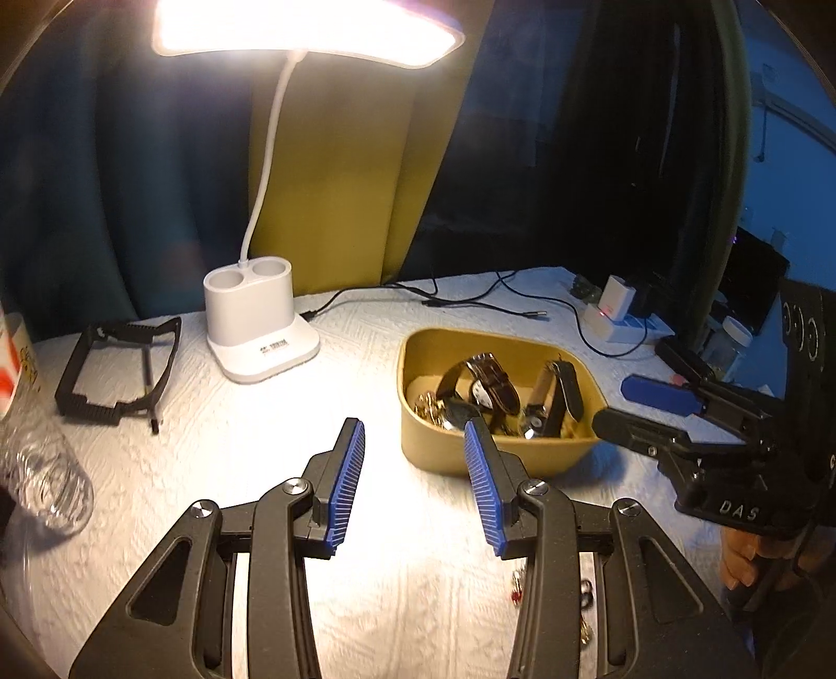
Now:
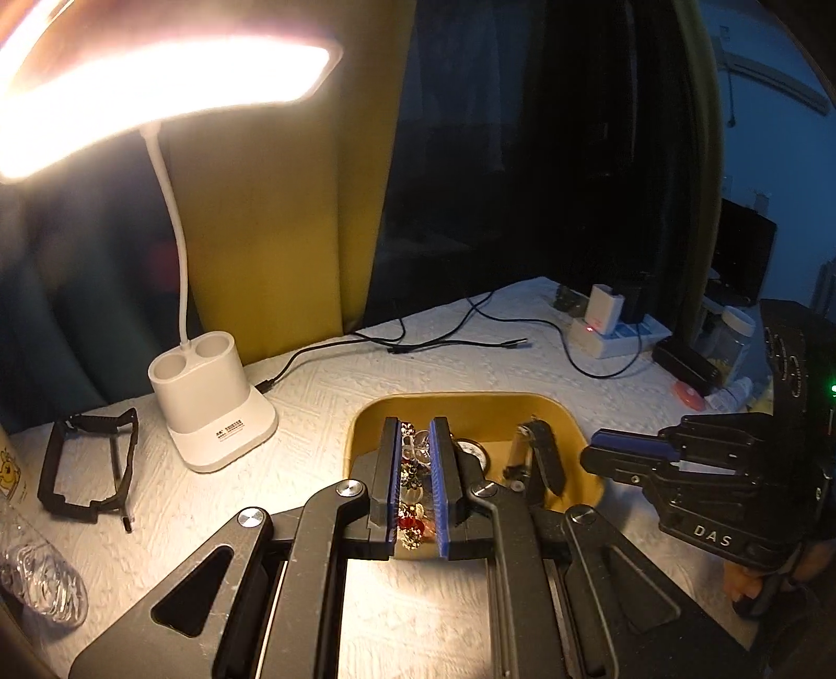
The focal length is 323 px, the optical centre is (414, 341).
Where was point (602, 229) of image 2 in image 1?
[621, 235]
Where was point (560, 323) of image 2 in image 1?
[575, 306]
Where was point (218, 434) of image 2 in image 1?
[262, 349]
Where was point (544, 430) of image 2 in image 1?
[569, 368]
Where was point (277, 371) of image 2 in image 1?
[320, 305]
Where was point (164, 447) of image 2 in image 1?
[202, 359]
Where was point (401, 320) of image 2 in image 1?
[434, 280]
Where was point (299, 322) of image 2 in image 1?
[345, 264]
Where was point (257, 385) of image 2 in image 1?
[301, 314]
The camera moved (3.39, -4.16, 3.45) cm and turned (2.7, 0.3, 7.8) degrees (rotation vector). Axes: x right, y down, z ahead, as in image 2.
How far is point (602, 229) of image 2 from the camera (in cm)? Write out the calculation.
Same point in image 1: (621, 235)
Lens distortion: too large to triangulate
Depth by eye ≈ 83.1 cm
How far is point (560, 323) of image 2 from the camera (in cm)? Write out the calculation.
Same point in image 1: (575, 306)
Lens distortion: too large to triangulate
Depth by eye ≈ 46.2 cm
